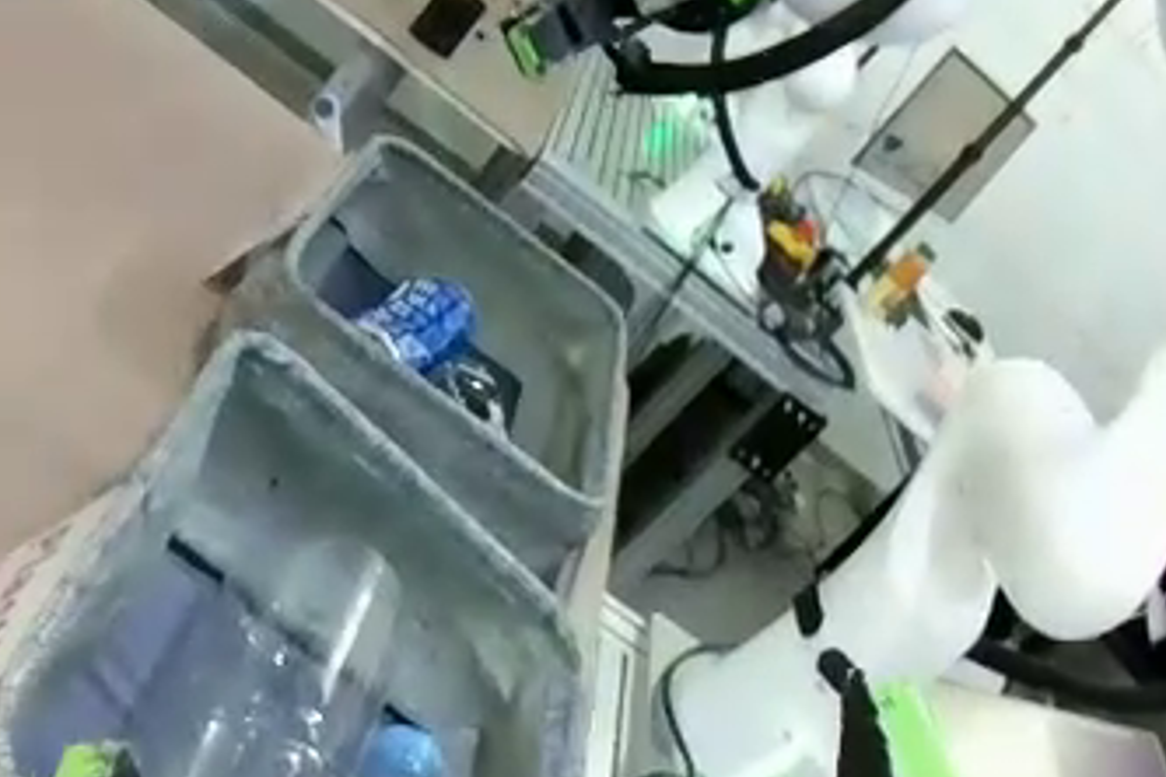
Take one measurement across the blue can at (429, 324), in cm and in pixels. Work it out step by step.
Physical size: about 5.9 cm
Endpoints: (392, 287), (456, 351)
Size in pixels = sqrt((456 - 392)^2 + (351 - 287)^2) = 91 px
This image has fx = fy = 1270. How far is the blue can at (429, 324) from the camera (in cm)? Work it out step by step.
Depth = focal length * physical size / size in pixels = 1270 * 5.9 / 91 = 82.3 cm
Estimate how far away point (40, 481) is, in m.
0.547
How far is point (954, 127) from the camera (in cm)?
224.0
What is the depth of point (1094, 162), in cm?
303.7
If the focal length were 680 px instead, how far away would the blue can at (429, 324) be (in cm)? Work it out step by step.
Depth = focal length * physical size / size in pixels = 680 * 5.9 / 91 = 44.1 cm
